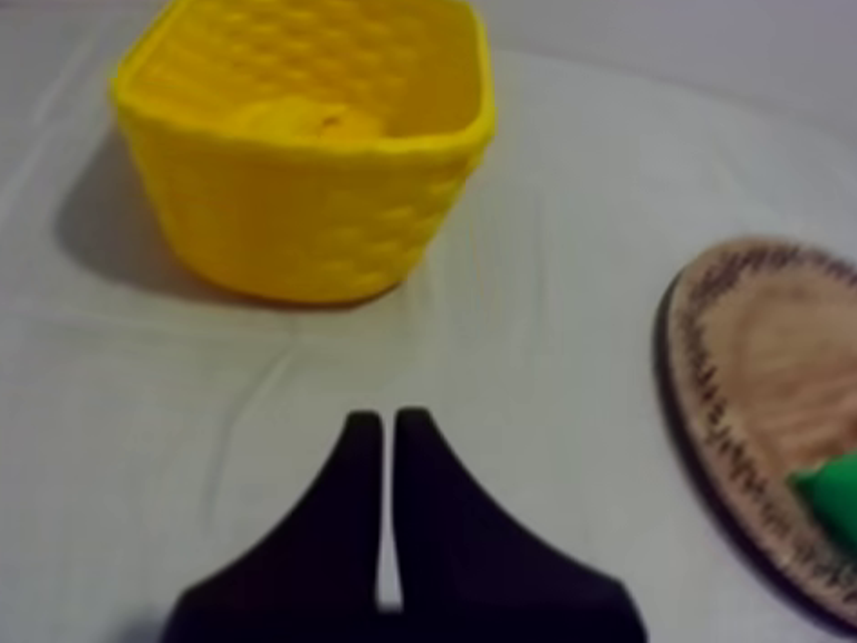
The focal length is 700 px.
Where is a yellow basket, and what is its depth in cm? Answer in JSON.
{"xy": [305, 80], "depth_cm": 50.5}
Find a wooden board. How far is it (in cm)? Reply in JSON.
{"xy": [799, 350], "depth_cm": 42.0}
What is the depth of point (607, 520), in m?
0.317
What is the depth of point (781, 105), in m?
0.681
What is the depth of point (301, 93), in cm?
51.0
